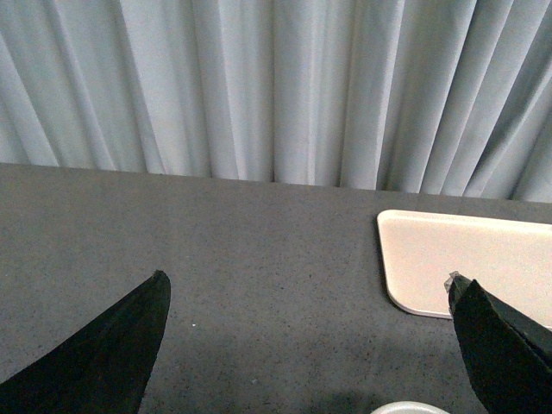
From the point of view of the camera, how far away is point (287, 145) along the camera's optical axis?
0.635m

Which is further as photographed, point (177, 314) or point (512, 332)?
point (177, 314)

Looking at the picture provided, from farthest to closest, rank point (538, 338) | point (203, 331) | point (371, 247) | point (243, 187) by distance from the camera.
1. point (243, 187)
2. point (371, 247)
3. point (203, 331)
4. point (538, 338)

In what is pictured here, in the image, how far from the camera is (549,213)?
595mm

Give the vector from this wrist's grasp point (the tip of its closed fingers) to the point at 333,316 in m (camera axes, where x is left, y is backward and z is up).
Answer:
(-0.057, -0.293, -0.099)

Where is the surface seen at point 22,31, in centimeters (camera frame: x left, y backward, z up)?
(43.8, -59.2, 31.3)

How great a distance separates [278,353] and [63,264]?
1.073 feet

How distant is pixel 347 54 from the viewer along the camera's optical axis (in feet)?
1.861

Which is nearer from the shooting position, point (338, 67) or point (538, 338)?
point (538, 338)

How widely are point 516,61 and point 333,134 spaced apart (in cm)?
29.2

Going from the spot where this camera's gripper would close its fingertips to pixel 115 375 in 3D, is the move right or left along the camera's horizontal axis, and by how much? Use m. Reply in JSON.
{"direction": "left", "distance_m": 0.043}

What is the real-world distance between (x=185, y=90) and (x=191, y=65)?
0.163 ft

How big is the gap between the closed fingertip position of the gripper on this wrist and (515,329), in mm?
51

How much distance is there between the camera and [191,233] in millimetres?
535

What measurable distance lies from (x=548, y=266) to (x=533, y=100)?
248 mm

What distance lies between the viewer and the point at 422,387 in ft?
1.060

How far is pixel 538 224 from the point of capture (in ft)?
1.834

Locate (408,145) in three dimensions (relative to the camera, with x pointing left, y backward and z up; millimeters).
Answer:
(-236, -610, 119)

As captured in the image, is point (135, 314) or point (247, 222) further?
point (247, 222)

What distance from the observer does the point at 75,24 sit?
0.570m

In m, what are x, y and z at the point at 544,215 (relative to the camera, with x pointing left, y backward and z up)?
(-0.465, -0.589, -0.005)

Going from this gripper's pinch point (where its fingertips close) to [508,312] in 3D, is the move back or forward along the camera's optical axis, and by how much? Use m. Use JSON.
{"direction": "back", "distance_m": 0.022}

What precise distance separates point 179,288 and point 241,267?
8.4 cm

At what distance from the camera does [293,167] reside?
0.659 meters

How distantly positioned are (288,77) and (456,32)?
25.2 centimetres

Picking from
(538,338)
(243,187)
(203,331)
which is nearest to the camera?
(538,338)

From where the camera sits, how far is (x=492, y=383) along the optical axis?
0.081 m
